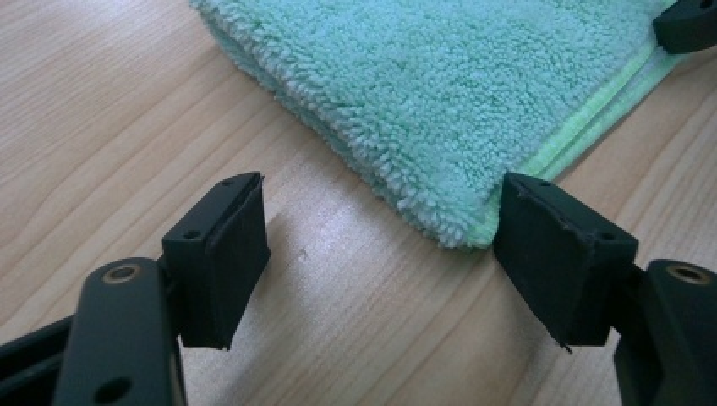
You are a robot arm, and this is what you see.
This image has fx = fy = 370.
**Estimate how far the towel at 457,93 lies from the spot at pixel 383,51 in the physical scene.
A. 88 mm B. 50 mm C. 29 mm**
C

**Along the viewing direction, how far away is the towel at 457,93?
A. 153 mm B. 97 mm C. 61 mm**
B

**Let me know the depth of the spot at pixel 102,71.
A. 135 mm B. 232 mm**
A

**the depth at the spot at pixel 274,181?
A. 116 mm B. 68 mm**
A

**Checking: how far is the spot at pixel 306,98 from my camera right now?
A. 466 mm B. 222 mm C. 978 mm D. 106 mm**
D

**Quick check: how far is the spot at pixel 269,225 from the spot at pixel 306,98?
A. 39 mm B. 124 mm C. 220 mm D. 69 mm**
A

